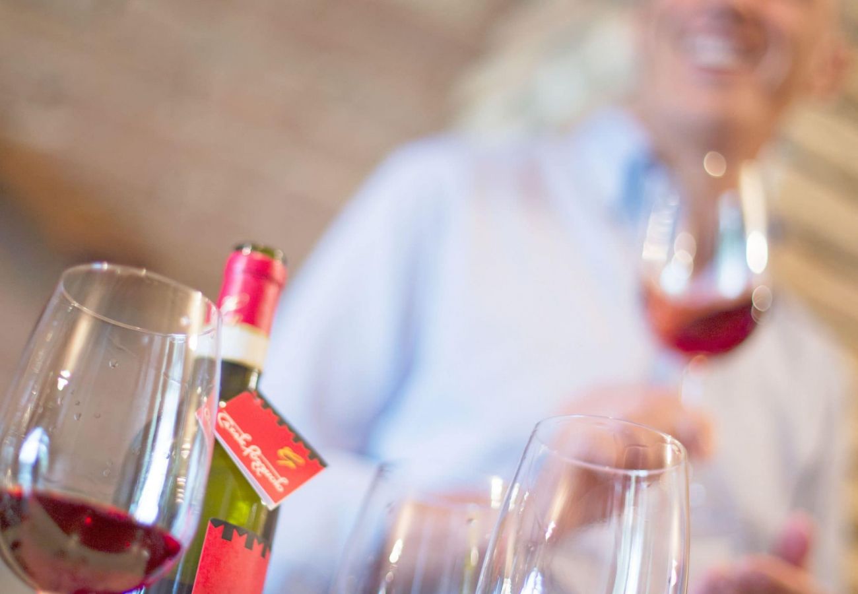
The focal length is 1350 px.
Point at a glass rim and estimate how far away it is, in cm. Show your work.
Pixel: (139, 274)
Opposite edges: (60, 276), (220, 316)
Apparent size = √((220 - 60)² + (316 - 276)²) = 165 px
Physical size ≈ 6.2 cm
Depth = focal length × physical size / apparent size = 1350 × 6.2 / 165 = 50.7 cm
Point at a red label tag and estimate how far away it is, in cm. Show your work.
Pixel: (265, 447)
Opposite edges: (226, 402), (299, 486)
Apparent size = √((299 - 226)² + (486 - 402)²) = 111 px
Physical size ≈ 4.4 cm
Depth = focal length × physical size / apparent size = 1350 × 4.4 / 111 = 53.5 cm
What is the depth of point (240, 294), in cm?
54.9
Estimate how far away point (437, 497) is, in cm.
58.5
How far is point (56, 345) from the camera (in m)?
0.489
